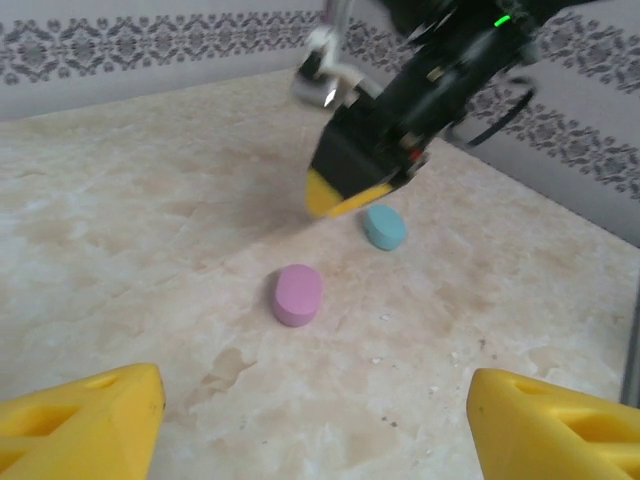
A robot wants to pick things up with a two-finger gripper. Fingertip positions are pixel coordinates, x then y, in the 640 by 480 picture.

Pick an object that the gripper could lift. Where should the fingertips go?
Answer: [[262, 294], [328, 306]]

